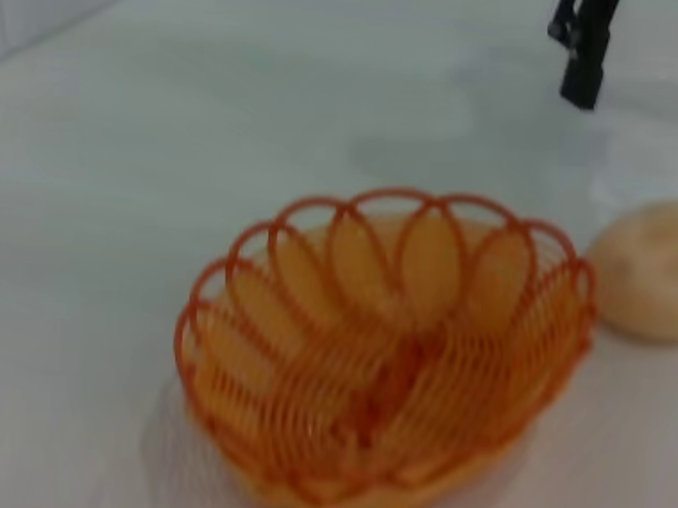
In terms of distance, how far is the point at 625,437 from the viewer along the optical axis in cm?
40.4

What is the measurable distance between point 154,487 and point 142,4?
0.51 meters

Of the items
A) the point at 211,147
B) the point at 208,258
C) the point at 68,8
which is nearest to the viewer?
the point at 208,258

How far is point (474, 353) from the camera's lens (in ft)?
1.35

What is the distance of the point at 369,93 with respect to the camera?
2.183 feet

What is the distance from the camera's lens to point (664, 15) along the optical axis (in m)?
0.83

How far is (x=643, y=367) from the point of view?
44.2cm

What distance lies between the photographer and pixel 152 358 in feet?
1.39

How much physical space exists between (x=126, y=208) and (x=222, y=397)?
7.40 inches

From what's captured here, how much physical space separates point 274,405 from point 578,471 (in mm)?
107

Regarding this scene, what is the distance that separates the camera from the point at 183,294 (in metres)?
0.47

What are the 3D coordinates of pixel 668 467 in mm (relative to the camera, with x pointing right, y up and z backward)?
(114, -74, -391)

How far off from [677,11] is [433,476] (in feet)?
2.02

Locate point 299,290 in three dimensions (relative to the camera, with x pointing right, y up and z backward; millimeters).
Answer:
(-15, -14, -417)

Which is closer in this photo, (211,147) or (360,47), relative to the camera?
(211,147)

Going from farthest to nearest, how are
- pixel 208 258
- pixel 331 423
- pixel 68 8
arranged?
pixel 68 8
pixel 208 258
pixel 331 423

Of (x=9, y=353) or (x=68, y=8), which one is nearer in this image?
(x=9, y=353)

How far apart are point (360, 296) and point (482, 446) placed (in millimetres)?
126

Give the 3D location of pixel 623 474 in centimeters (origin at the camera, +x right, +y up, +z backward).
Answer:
(9.8, -7.6, -38.7)

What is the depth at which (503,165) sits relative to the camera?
0.59 metres

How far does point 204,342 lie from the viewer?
367 millimetres

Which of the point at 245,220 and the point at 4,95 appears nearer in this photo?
the point at 245,220

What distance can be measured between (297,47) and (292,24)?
0.04 meters
